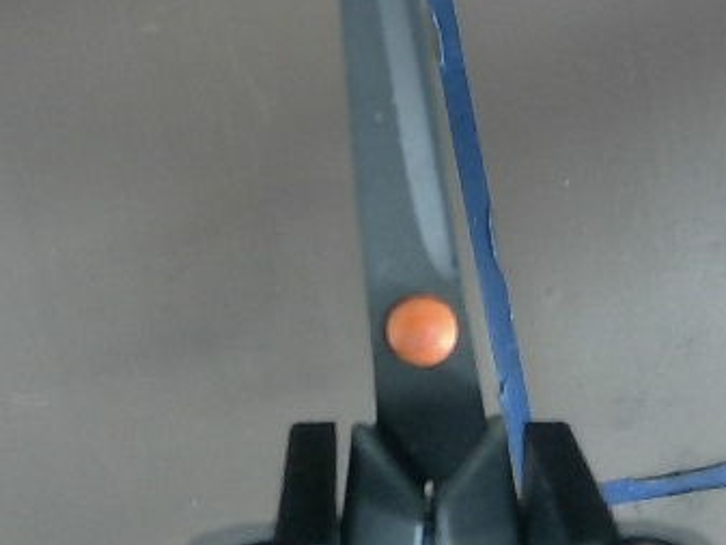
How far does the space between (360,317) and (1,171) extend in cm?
14.7

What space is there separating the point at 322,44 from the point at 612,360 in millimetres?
164

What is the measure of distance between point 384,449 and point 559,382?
0.854 feet

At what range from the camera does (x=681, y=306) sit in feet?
1.27

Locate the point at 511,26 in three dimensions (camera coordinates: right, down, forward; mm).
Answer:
(55, -91, 368)

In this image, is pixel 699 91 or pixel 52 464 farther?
pixel 52 464

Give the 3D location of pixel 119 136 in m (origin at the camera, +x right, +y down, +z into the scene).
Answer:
(-0.092, -0.051, 0.377)

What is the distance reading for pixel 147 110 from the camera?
37.5 centimetres

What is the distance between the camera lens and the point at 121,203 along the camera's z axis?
38.1 cm

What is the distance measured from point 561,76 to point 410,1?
243mm

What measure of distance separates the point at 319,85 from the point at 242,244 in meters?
0.07

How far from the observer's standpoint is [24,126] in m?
0.38

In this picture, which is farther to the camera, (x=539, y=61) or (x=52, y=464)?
(x=52, y=464)

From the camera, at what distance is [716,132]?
1.231 feet

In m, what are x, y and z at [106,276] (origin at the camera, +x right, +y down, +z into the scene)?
(-0.098, 0.002, 0.387)

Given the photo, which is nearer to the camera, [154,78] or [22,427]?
[154,78]

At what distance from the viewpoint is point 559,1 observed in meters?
0.37

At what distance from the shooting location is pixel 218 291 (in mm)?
388

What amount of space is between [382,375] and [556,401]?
0.26m

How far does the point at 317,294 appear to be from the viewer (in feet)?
1.27

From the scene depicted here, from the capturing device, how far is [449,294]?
0.468 feet
